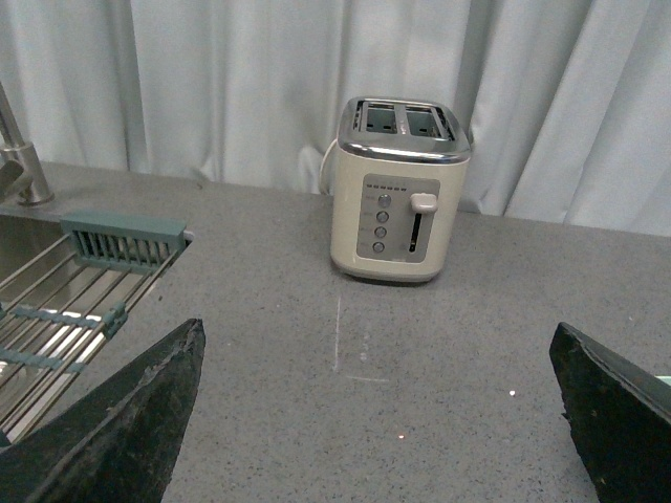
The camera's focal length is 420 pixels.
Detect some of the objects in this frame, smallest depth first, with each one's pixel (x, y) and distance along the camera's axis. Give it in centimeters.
- cream toaster: [399, 167], 44.3 cm
- metal sink: [58, 308], 58.0 cm
- white curtain: [565, 106], 59.7 cm
- metal faucet: [21, 172], 63.2 cm

